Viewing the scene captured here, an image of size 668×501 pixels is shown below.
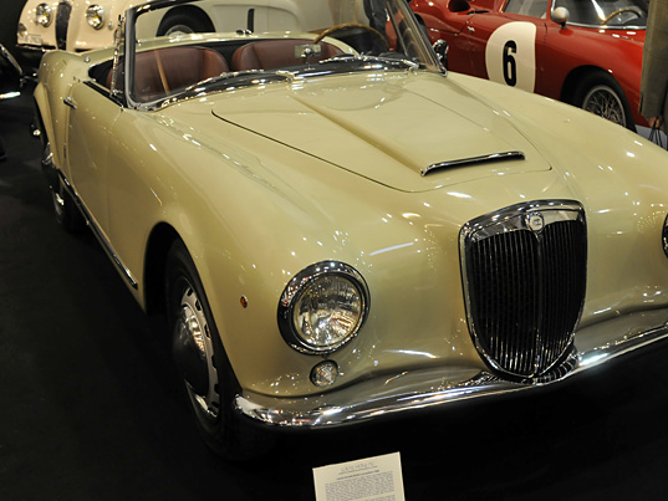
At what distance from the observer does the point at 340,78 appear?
3338mm

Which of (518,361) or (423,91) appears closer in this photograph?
(518,361)

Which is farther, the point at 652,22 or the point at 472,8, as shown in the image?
the point at 472,8

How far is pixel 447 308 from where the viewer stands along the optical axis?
224cm

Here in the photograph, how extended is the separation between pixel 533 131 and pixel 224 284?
1.20 meters

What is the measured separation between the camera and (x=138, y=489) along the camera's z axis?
99.6 inches

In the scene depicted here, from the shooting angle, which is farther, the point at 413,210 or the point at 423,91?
the point at 423,91

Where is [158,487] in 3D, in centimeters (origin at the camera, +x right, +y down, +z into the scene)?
(-48, 65, 253)

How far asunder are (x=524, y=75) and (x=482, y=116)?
2664 mm

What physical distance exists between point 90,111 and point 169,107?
0.51 m

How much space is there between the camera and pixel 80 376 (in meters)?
3.15

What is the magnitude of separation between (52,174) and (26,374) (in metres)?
1.57

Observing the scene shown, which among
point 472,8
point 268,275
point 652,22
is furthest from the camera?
point 472,8

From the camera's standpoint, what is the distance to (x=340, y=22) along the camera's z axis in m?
3.66

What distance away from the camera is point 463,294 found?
224 centimetres

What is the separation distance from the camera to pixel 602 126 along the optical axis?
2914 mm

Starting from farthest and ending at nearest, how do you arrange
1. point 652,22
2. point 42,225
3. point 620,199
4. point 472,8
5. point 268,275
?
1. point 472,8
2. point 42,225
3. point 652,22
4. point 620,199
5. point 268,275

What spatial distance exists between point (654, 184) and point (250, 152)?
1.20m

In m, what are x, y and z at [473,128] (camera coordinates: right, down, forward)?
(0.43, -0.38, 2.75)

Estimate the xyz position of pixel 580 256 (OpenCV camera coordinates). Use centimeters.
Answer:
(65, 2, 234)

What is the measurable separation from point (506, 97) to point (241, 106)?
3.23 feet

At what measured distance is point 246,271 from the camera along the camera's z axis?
2148mm

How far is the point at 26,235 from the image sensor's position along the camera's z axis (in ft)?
14.8
